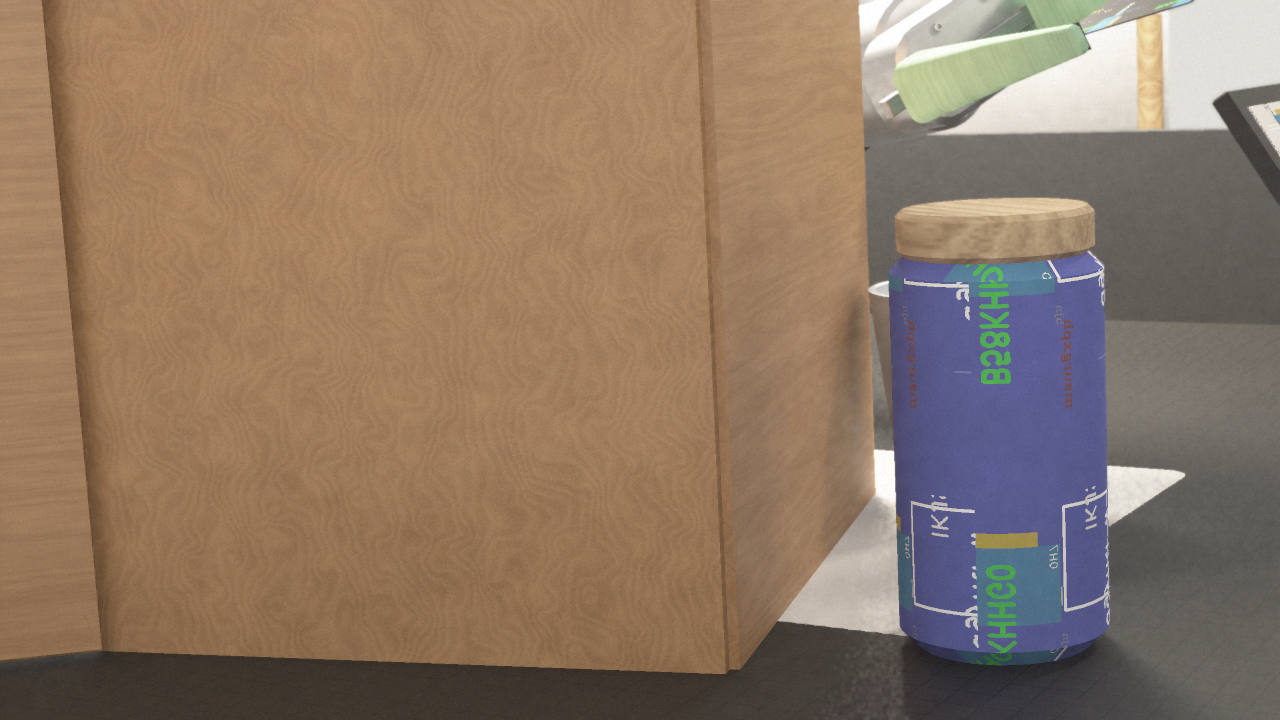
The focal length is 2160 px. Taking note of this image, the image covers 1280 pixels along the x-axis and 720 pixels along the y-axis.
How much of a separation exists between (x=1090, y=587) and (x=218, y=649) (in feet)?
0.976

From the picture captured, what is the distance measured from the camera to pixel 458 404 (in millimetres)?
710

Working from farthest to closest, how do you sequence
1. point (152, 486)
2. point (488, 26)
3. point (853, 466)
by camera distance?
point (853, 466) > point (152, 486) > point (488, 26)

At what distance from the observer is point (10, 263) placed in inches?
28.70

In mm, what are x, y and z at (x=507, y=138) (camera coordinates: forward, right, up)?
(690, -42, 71)

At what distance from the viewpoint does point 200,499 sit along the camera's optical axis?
74.2 cm

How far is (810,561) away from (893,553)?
0.046 metres

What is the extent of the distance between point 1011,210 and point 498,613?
21.4 centimetres

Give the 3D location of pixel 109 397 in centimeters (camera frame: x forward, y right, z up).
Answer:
(74.5, -18.3, -1.3)

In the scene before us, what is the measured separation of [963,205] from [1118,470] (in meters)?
0.298

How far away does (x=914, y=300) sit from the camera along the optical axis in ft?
2.246

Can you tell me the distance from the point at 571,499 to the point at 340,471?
8.2cm

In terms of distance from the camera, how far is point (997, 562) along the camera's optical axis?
68.3cm

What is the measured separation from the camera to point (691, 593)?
698 millimetres

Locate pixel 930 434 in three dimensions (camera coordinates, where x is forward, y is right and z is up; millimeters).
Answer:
(687, 92, -24)

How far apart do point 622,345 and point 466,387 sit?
0.183 ft

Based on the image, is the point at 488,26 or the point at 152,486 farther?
the point at 152,486

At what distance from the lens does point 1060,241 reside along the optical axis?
67.3cm

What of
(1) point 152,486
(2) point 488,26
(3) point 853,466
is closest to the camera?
(2) point 488,26

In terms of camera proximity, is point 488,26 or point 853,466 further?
point 853,466

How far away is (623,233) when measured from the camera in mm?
684

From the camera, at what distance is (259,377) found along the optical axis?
28.67 inches
